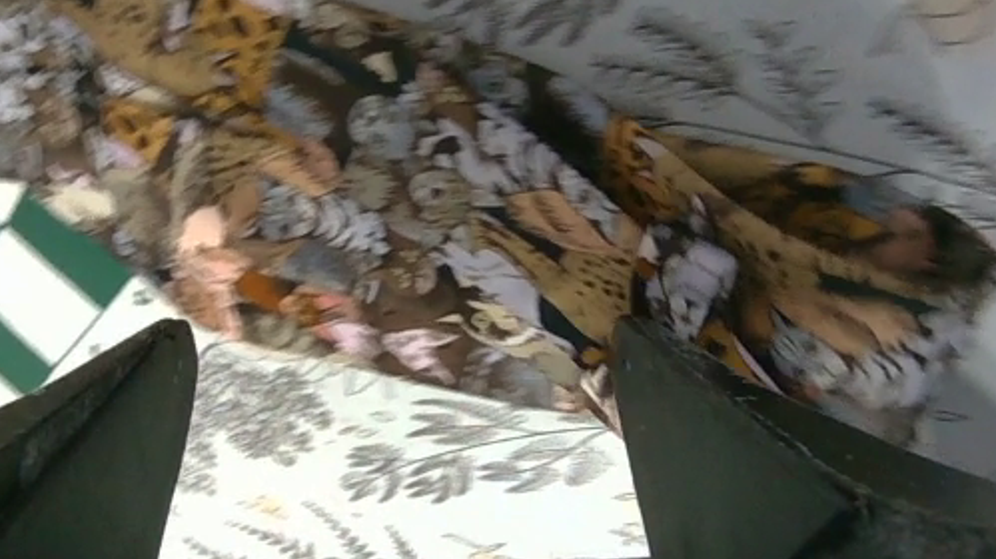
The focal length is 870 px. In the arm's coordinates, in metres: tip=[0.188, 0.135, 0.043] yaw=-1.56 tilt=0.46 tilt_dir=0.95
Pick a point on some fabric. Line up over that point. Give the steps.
Fabric: at (384, 198)
Spot straight below the gripper: (453, 255)
Gap right in the picture ~ -0.015 m
Gap up in the picture ~ 0.009 m
Picture right, in the arm's axes = (cos(yaw), sin(yaw)) = (cos(-1.56), sin(-1.56)) = (0.011, -1.000)
Picture up, in the arm's axes = (-sin(yaw), cos(yaw)) = (1.000, 0.011)
Move = gap right * picture right + gap up * picture up = -0.015 * (0.011, -1.000) + 0.009 * (1.000, 0.011) = (0.009, 0.015) m
Goal = tip + move = (0.188, 0.135) + (0.009, 0.015) = (0.197, 0.150) m
Length of the move = sqrt(0.009**2 + 0.015**2) = 0.017 m
Lined up to begin with (within 0.02 m)? 0.017 < 0.02, so yes
